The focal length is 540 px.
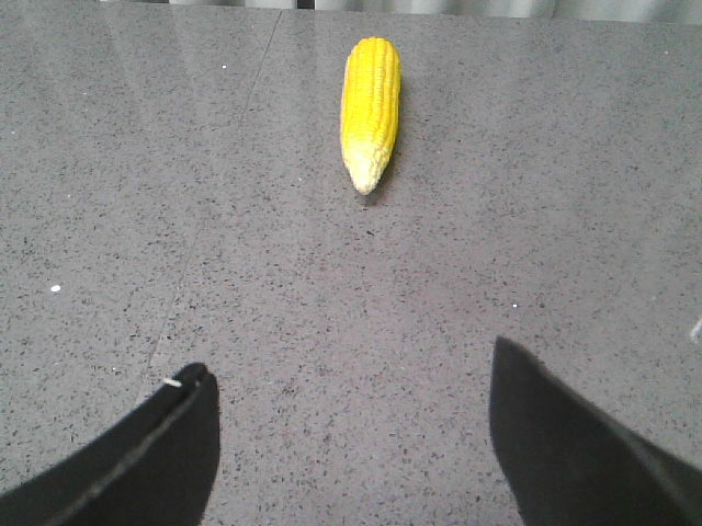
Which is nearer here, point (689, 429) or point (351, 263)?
point (689, 429)

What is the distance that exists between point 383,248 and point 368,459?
14.9 centimetres

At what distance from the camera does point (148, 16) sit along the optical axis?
61.9cm

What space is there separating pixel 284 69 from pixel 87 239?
26.6 cm

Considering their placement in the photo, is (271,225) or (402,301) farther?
(271,225)

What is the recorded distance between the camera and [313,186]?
1.394 ft

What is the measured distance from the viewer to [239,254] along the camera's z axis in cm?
37.6

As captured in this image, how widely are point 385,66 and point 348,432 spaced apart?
1.013ft

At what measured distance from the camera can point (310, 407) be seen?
30.0 cm

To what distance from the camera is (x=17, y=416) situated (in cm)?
29.5

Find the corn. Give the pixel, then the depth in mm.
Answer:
[370, 110], 423 mm

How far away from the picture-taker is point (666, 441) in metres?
0.288

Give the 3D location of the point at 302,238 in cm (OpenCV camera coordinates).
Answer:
(-3.3, -0.9, 38.7)

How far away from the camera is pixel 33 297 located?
0.348 metres

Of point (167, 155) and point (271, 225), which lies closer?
point (271, 225)

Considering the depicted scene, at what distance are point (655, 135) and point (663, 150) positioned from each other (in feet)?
0.071

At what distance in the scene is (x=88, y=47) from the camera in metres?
0.571

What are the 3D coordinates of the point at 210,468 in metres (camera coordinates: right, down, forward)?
(-0.027, 0.044, 0.109)
